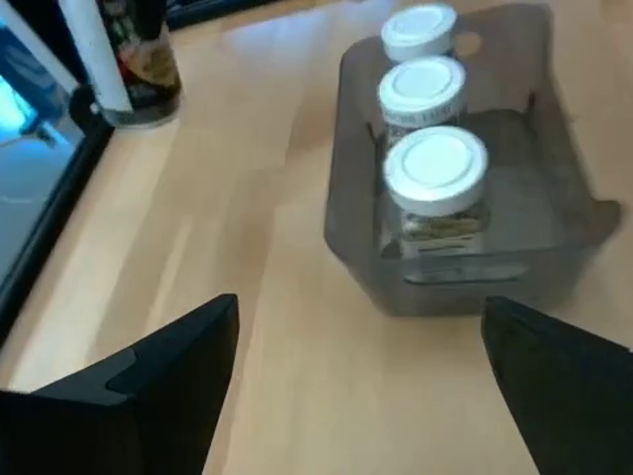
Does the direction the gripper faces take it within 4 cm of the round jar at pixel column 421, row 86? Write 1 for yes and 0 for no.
0
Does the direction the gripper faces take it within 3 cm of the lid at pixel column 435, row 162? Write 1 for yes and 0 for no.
0
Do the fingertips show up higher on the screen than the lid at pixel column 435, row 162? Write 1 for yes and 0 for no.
0.
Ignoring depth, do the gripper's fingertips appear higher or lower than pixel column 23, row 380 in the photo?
Higher.
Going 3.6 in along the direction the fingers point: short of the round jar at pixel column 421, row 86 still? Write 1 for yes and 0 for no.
1
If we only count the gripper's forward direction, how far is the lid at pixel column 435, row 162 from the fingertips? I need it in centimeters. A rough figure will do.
Approximately 10 cm.
